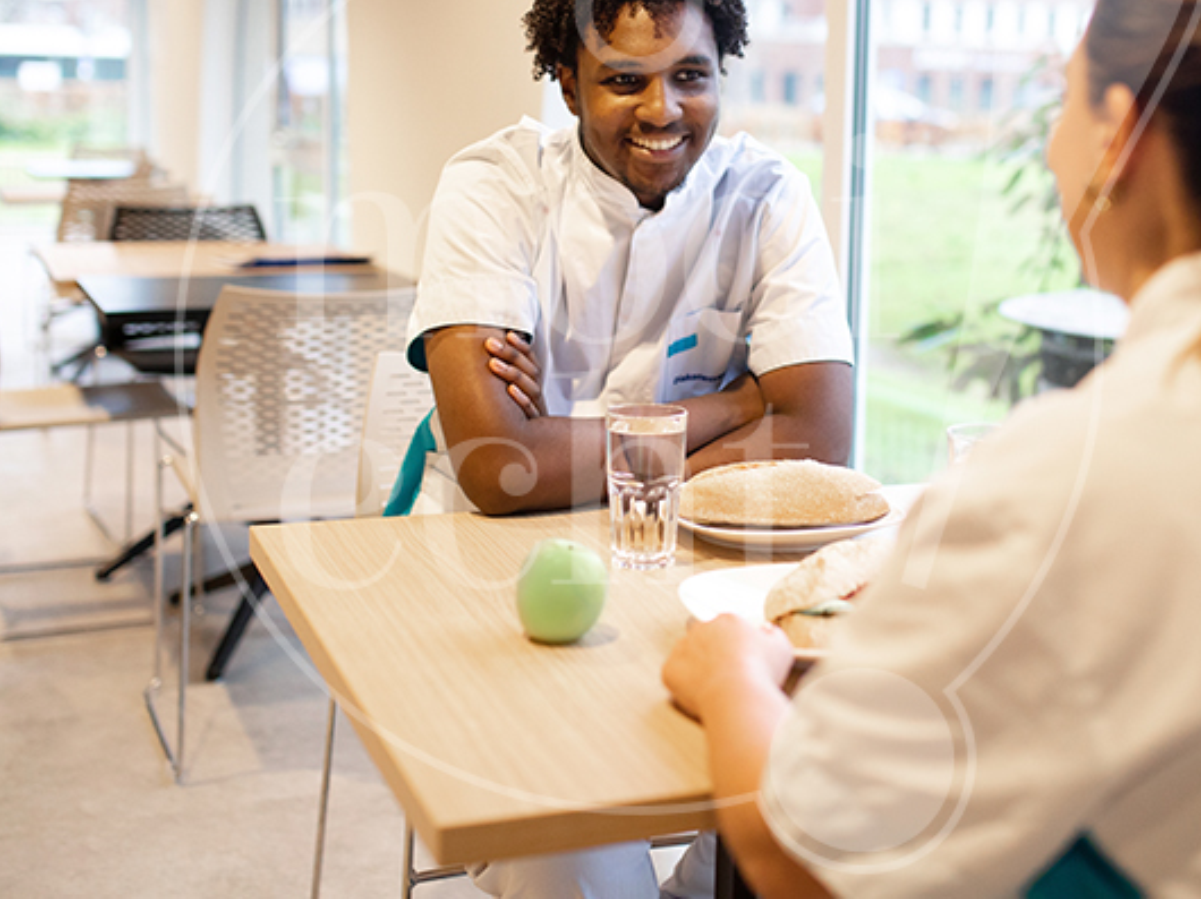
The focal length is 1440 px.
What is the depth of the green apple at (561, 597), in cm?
114.6
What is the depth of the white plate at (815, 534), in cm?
140.3
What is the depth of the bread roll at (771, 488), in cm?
144.2
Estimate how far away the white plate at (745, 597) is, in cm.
126.4
